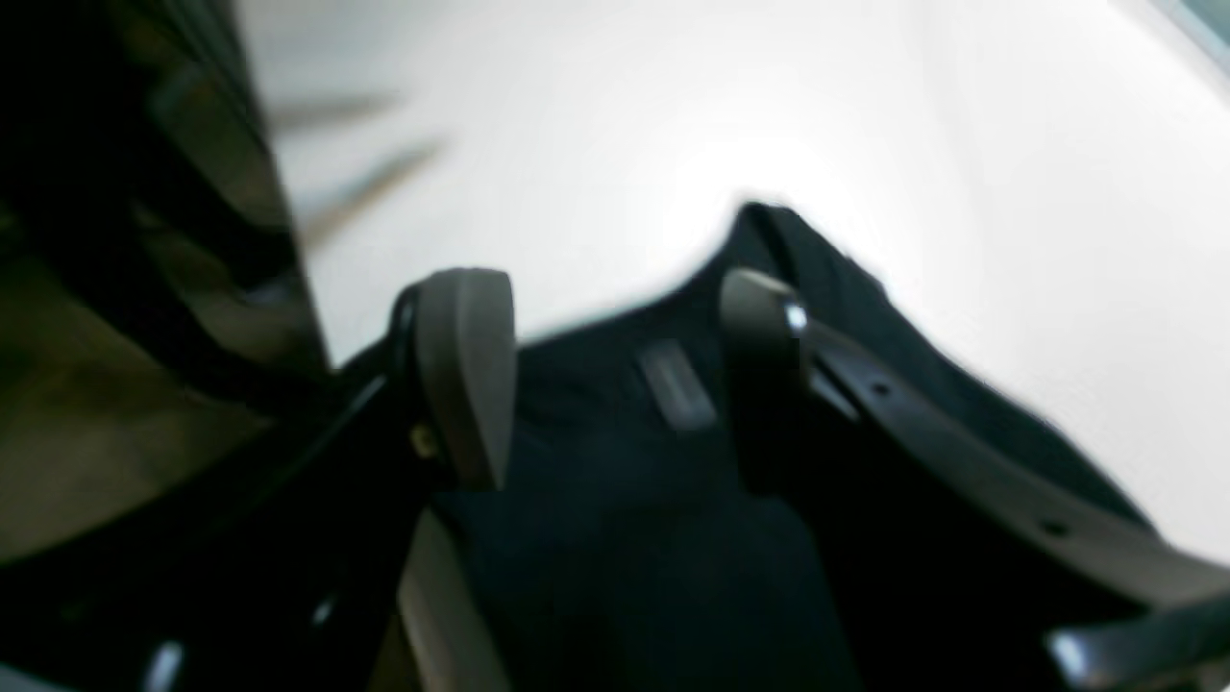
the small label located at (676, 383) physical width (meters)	0.02
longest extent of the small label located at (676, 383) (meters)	0.05
